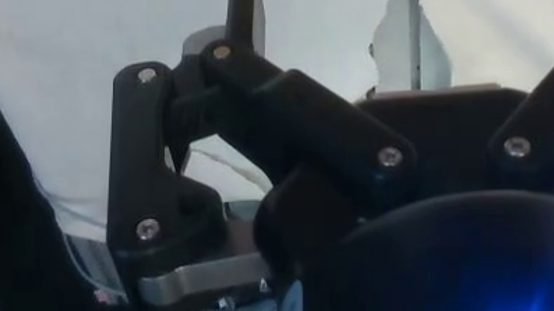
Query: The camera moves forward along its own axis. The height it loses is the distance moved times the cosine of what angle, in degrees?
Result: 52 degrees.
